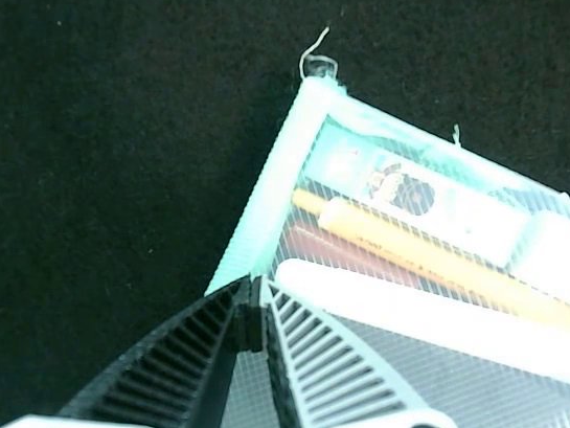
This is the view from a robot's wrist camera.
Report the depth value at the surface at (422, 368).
163 millimeters

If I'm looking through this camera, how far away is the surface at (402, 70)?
173 millimeters

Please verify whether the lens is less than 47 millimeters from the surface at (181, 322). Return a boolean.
False

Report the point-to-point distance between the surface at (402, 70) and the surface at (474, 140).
36 millimeters

